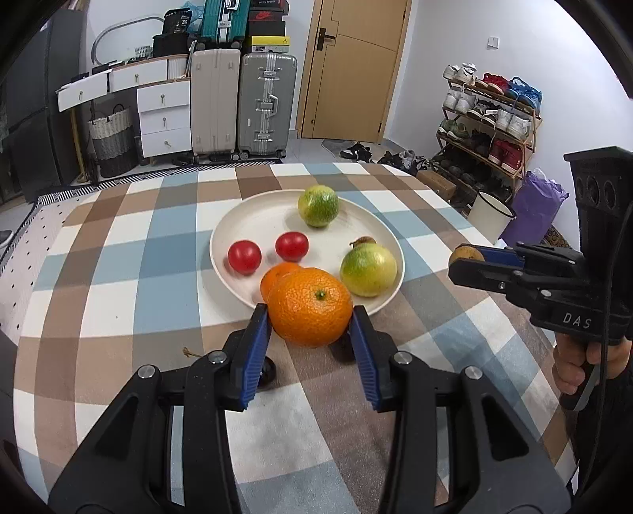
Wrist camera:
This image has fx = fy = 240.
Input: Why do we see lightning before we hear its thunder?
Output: Light travels much faster than sound, so the flash reaches us first.
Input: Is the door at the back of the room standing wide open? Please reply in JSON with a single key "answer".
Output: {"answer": "no"}
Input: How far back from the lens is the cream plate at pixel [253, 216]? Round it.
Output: 39 centimetres
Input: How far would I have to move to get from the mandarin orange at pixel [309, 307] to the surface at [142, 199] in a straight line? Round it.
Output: 48 centimetres
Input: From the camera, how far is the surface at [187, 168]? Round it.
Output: 183 centimetres
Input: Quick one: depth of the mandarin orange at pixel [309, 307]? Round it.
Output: 10 centimetres
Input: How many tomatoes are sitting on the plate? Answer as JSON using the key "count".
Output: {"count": 2}
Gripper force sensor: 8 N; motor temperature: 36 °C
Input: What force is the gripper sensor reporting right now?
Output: It reads 8 N.
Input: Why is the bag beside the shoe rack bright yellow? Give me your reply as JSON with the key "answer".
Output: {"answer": "The bag beside the shoe rack is purple, not yellow."}
